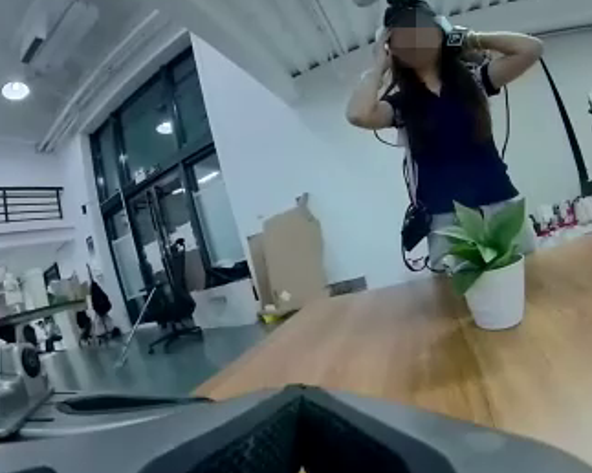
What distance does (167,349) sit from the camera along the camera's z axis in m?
2.924

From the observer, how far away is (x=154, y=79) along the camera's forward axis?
4175 millimetres

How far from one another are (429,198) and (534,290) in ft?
1.534

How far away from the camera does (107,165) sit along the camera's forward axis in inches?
185.14

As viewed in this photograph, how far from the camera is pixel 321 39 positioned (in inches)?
100.65

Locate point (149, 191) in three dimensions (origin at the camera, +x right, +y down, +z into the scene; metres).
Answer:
(-2.414, -0.762, 4.256)

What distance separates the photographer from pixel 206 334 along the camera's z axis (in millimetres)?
3251

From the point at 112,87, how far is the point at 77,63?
2.481 ft

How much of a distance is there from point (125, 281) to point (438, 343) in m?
5.416

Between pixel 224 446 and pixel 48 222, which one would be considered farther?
pixel 48 222

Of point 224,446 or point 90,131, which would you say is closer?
point 224,446

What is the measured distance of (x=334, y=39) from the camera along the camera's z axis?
8.287 feet

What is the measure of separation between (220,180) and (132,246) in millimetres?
2069

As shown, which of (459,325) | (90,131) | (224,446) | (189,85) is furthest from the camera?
(90,131)

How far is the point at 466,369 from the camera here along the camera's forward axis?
0.940ft

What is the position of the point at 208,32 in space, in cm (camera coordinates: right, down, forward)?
(-64.4, -150.5, 174.3)

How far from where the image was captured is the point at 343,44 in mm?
2678

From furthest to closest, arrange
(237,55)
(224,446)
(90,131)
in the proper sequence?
1. (90,131)
2. (237,55)
3. (224,446)

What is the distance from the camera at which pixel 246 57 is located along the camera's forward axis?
2.189 metres

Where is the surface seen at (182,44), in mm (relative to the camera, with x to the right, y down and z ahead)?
(-1785, -3034, 3742)

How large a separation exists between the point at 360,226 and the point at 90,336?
4.519 metres

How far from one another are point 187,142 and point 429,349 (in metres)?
4.421
